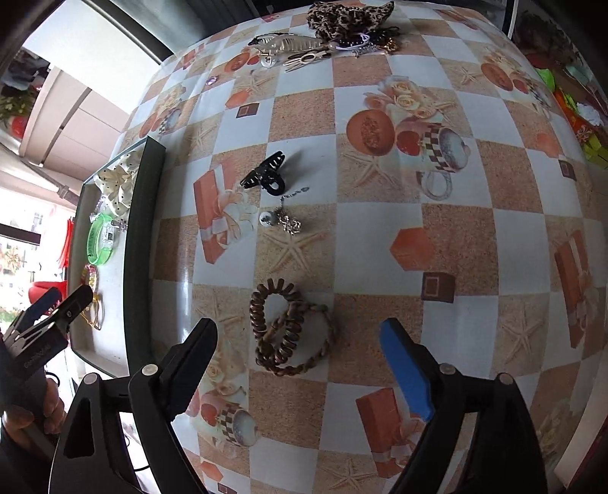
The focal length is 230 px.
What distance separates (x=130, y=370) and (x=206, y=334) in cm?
17.1

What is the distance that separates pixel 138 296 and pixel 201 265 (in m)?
0.09

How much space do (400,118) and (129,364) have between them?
34.8cm

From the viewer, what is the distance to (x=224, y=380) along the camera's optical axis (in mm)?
179

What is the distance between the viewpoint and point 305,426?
15.2 cm

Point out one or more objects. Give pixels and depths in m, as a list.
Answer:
- checkered patterned tablecloth (456, 247): 0.140 m

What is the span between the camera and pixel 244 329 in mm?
179

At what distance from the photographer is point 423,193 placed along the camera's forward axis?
0.15m

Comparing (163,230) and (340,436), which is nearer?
(340,436)

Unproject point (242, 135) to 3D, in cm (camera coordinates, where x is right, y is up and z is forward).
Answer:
(-5.6, 12.7, 21.0)

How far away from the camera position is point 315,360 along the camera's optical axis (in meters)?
0.16

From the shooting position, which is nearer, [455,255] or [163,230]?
[455,255]

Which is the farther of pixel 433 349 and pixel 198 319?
pixel 198 319

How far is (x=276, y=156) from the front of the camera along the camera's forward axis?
0.589 feet

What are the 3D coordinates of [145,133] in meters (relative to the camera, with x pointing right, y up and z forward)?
(-0.248, 0.205, 0.280)

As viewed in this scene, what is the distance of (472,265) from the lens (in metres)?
0.13

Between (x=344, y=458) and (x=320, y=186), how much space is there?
224 millimetres

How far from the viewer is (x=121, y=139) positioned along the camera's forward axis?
30.8 centimetres
